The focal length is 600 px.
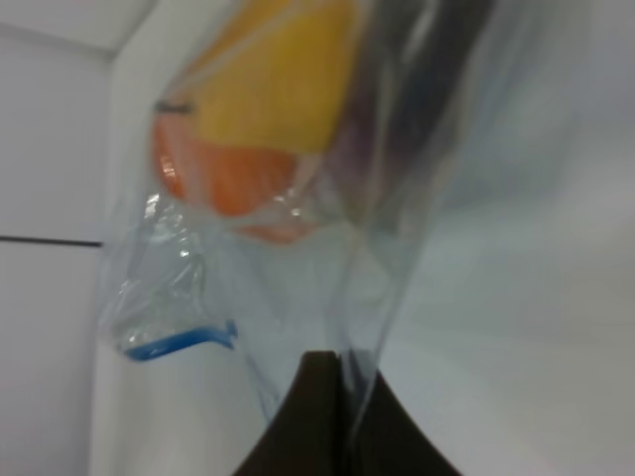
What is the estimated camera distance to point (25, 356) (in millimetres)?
658

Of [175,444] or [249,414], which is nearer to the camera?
[249,414]

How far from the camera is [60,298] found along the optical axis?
677 mm

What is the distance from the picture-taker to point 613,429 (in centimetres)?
15.5

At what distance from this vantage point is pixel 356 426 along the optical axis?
0.292ft

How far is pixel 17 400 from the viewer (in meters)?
0.654

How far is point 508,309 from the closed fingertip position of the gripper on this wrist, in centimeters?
8.5

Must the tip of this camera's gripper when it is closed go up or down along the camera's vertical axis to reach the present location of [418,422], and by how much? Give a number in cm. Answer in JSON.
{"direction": "down", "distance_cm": 3.7}

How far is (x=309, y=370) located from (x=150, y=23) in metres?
0.546

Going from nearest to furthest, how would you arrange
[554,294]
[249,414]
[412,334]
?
[554,294]
[412,334]
[249,414]

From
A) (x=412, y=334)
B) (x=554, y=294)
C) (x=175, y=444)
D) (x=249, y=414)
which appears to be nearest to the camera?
(x=554, y=294)

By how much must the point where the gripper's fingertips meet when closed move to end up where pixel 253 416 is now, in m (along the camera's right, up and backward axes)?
(-0.040, -0.072, -0.228)

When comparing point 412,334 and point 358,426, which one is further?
point 412,334

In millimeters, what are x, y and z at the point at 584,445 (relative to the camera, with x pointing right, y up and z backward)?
(70, -55, -161)

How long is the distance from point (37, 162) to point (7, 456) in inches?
12.50

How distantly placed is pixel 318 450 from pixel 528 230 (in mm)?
119

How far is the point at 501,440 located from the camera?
185 mm

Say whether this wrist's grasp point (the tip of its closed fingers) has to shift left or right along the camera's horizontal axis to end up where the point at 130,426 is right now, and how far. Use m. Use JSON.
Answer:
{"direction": "left", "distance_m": 0.176}

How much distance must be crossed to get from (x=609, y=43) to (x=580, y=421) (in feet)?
0.330

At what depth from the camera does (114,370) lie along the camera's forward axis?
616 millimetres

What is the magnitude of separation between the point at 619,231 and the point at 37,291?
25.19 inches

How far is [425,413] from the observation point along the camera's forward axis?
0.709 ft

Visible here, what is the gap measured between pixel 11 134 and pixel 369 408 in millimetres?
666

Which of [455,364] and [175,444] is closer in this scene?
[455,364]

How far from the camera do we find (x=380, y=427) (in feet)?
0.287

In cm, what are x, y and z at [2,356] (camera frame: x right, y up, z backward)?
(-33.6, -12.4, -64.6)

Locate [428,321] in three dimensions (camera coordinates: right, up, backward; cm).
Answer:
(3.9, -3.0, -21.6)
